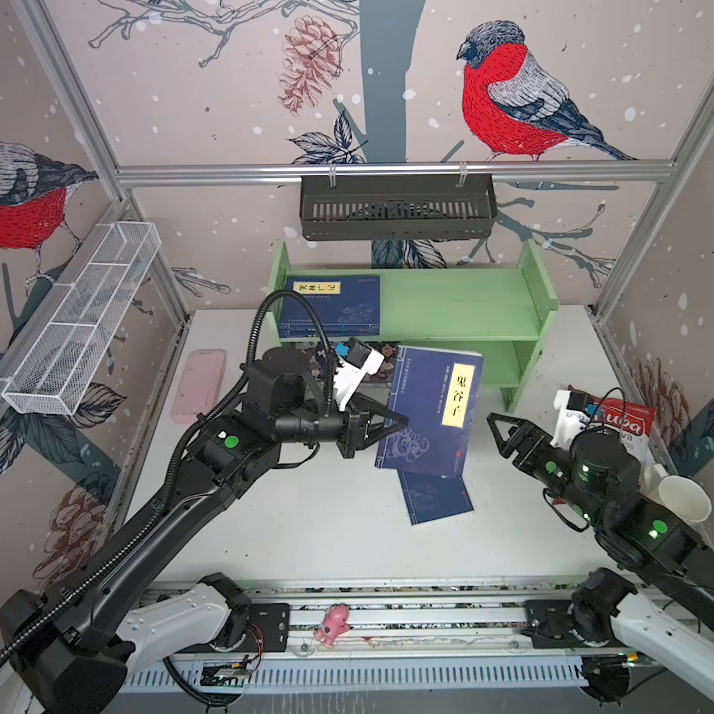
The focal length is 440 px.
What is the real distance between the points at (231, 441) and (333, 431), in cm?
13.1
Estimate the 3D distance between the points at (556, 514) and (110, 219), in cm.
99.7
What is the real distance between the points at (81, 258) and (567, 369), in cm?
109.8
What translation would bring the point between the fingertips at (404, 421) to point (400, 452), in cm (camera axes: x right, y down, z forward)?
-0.6, 4.6, 0.5
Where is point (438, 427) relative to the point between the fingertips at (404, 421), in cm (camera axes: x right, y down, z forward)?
4.8, 0.9, 0.4
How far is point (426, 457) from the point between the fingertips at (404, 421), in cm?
6.4
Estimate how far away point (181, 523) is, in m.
0.442
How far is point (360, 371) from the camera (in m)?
0.573
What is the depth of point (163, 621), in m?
0.528
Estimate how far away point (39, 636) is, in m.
0.425
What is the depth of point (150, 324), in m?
1.134
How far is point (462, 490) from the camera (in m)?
0.891
